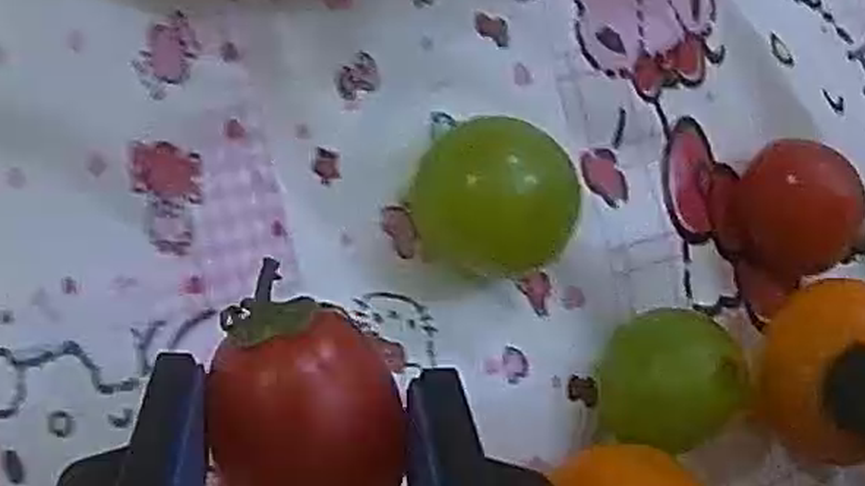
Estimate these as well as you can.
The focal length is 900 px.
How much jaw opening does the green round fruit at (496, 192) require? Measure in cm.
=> 3.3 centimetres
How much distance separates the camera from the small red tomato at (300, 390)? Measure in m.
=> 0.114 metres
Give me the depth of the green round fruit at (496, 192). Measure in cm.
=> 16.7 centimetres
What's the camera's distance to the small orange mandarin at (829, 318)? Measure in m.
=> 0.170 metres
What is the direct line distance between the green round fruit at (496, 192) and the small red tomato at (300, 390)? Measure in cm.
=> 6.8 centimetres
